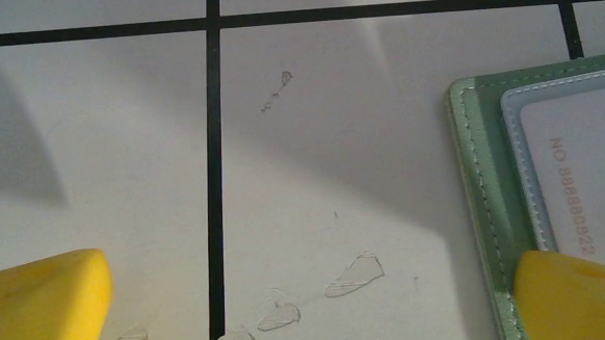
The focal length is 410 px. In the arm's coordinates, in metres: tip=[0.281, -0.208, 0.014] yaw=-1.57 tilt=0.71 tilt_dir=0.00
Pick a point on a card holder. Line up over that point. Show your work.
Card holder: pixel (491, 179)
Spot straight below the gripper: (311, 267)
Offset right in the image ≈ 0.045 m
Offset up in the image ≈ 0.022 m
Image right, in the arm's axes = (cos(yaw), sin(yaw)) = (cos(-1.57), sin(-1.57)) = (0.001, -1.000)
Image up, in the arm's axes = (-sin(yaw), cos(yaw)) = (1.000, 0.001)
Move = offset right × image right + offset up × image up = 0.045 × (0.001, -1.000) + 0.022 × (1.000, 0.001) = (0.022, -0.045) m
Target = tip + move = (0.281, -0.208) + (0.022, -0.045) = (0.303, -0.253) m
Length of the move = √(0.022² + (-0.045)²) = 0.050 m
Lined up before the move (within 0.02 m)? 0.050 ≥ 0.02, so no
